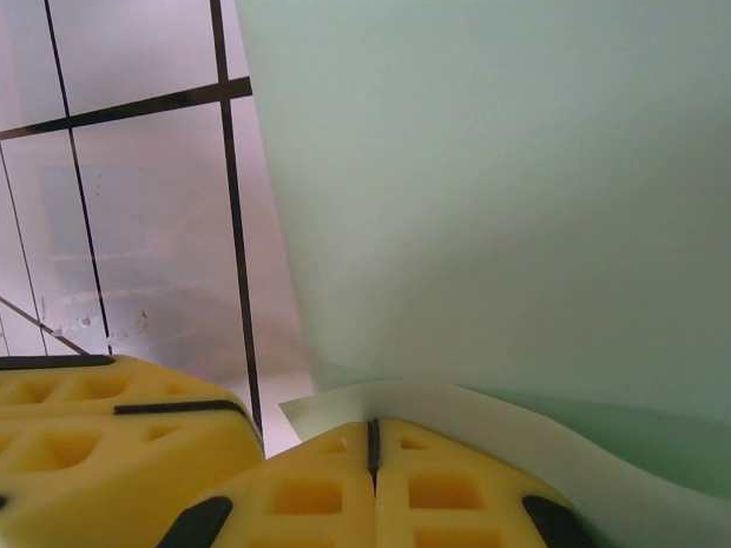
- How far do you reckon the surface at <465, 163> is from the surface at <287, 160>? Use centimeters.
- 4.1cm or so.
- how far away is the surface at <183, 411> from the camera in this shot
Use centimeters.
- Estimated at 8.3cm.
- I'd like to know the distance between the surface at <267, 521> and the surface at <183, 411>. Use centimeters.
- I'd say 3.2cm.
- is the surface at <465, 163> nearer to camera compared to the surface at <215, 290>
- yes
